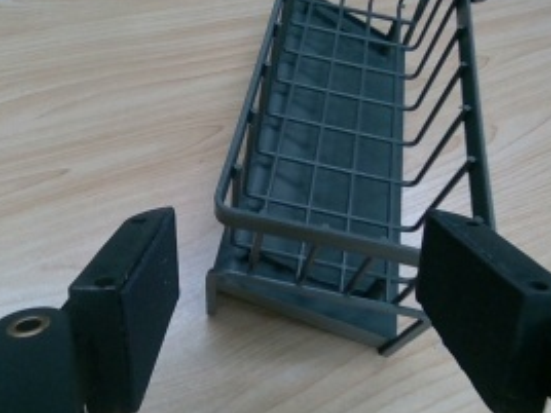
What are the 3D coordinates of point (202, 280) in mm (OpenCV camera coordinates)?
(-39, 39, 234)

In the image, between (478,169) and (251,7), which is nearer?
(478,169)

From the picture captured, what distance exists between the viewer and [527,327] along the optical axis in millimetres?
71

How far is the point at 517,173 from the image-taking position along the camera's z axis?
1.007 ft

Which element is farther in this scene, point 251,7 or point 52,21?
point 251,7

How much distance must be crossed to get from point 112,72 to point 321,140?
154 millimetres

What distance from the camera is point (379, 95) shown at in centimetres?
29.4

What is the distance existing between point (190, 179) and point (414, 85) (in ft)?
0.61

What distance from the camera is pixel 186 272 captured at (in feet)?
0.77

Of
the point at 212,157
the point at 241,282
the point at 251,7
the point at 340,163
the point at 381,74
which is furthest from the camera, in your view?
the point at 251,7

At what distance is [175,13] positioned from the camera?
13.65 inches

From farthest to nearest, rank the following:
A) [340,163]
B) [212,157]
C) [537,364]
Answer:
[212,157] > [340,163] > [537,364]

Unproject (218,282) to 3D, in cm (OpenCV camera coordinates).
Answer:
(-2.6, 3.5, 20.4)

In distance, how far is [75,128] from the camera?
275 millimetres

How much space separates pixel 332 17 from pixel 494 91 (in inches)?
5.42

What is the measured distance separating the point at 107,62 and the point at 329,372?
249 mm

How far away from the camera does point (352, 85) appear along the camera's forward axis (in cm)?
29.3

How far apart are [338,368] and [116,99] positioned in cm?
21.6

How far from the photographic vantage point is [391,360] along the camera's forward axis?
22.7cm

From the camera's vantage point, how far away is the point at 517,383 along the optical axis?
74mm

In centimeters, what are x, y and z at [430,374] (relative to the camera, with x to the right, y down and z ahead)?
(7.8, 8.5, 22.6)

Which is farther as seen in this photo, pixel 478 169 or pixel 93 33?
pixel 93 33

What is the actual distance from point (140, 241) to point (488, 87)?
34.1 centimetres
